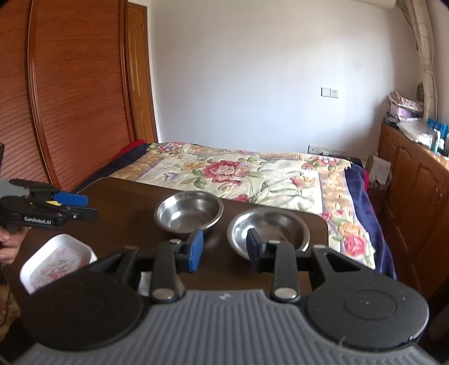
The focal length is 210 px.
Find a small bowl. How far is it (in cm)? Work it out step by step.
Pixel: (184, 212)
Opposite edges: (154, 216), (223, 209)
Span in the image = √((223 - 154)² + (216 - 209)²) = 69 px
Physical span ≈ 12.8 cm
Depth = focal length × physical span / span in the image = 210 × 12.8 / 69 = 39.0 cm
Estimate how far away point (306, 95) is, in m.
1.733
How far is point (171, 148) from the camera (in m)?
1.487
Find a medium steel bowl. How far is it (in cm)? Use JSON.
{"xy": [276, 226], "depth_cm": 35.4}
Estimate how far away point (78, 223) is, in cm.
40.5
